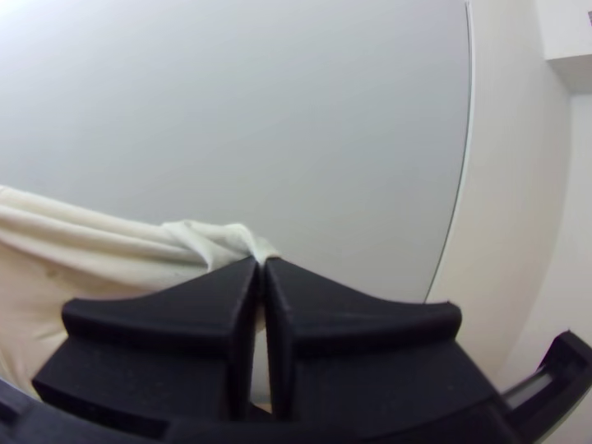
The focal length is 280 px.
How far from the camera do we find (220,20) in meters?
0.367

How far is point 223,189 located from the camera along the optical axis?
443mm

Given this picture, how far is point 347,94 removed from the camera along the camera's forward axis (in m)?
0.432

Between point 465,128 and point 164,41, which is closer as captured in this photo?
point 164,41

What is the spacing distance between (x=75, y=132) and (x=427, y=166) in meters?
0.660

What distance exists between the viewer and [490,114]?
464 millimetres

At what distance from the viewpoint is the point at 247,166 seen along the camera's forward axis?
43.9 centimetres

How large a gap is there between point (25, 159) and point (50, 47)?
24.1cm

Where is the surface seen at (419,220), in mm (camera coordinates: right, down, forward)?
(242, 3, 516)

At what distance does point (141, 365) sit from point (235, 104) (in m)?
0.435

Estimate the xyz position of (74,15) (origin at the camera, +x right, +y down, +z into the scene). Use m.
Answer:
(-0.419, -0.388, 0.300)

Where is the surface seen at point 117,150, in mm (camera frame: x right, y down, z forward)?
(-302, -115, 398)

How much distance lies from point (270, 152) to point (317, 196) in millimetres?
108

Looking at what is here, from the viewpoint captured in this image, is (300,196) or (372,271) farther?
(372,271)

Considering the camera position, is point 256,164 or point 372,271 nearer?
point 256,164

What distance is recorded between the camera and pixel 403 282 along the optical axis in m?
0.551

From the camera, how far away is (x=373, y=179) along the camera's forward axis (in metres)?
0.478

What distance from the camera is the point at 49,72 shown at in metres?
0.327

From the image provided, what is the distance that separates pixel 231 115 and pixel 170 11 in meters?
0.227

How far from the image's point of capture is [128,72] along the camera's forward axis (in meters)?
0.364
